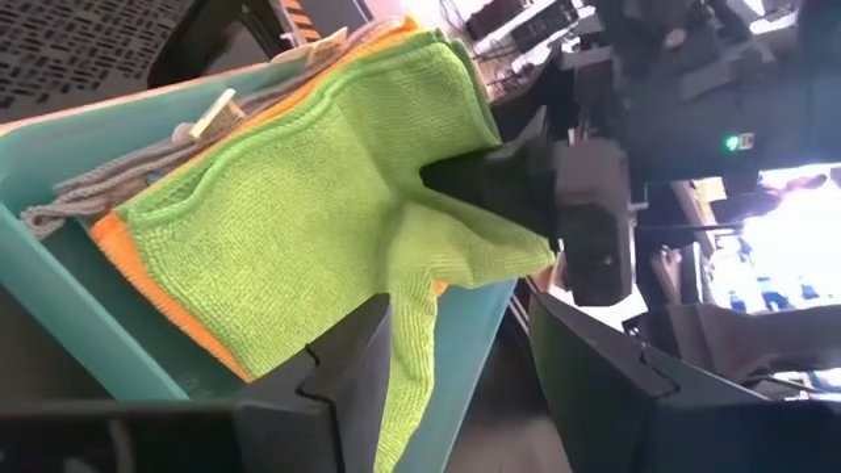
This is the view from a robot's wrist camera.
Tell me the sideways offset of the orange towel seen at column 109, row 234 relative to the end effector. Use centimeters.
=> left 10.9 centimeters
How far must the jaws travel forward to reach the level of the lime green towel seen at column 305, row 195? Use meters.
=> 0.085 meters
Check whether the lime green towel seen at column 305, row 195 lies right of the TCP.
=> no
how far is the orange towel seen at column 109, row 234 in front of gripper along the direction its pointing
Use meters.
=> 0.029 meters
